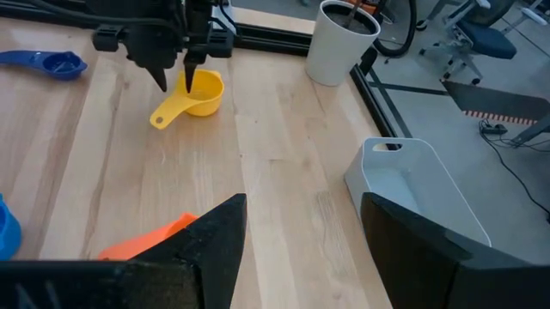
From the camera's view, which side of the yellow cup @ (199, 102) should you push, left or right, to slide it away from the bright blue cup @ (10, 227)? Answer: left
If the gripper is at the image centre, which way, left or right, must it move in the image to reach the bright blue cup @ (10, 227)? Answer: left
